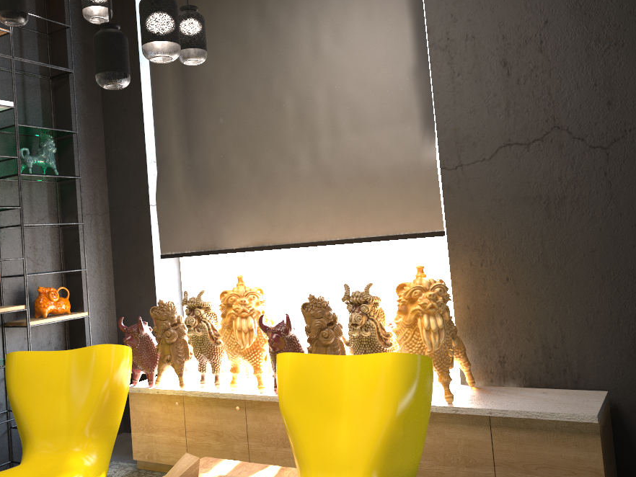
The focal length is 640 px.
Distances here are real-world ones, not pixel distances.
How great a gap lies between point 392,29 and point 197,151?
162 cm

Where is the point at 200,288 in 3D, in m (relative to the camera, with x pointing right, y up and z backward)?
(-1.07, -0.45, -5.83)

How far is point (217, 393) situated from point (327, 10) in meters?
2.40

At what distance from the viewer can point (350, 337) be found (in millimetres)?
3297

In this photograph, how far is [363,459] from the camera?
2.39 meters

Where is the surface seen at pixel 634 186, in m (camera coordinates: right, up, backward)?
(1.45, 0.24, -2.92)

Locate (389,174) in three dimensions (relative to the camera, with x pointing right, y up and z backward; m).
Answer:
(0.42, 0.38, -3.76)

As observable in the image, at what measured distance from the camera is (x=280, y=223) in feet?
13.7

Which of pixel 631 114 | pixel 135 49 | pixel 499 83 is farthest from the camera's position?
pixel 135 49

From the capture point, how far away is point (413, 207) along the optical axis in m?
3.70

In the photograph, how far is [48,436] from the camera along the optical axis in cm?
324

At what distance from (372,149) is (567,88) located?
1.18 meters

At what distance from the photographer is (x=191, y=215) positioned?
453cm

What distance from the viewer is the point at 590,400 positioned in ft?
9.39

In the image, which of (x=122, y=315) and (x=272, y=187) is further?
(x=122, y=315)

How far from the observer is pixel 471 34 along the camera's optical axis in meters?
3.27

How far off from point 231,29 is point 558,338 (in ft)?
9.34

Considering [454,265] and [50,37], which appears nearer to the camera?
[454,265]

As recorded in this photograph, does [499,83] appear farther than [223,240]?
No

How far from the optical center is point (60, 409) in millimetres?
3298

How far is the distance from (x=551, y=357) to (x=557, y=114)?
46.4 inches

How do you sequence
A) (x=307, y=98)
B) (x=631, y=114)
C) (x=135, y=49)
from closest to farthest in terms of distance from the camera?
1. (x=631, y=114)
2. (x=307, y=98)
3. (x=135, y=49)

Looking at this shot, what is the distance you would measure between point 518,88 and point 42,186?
3401 millimetres
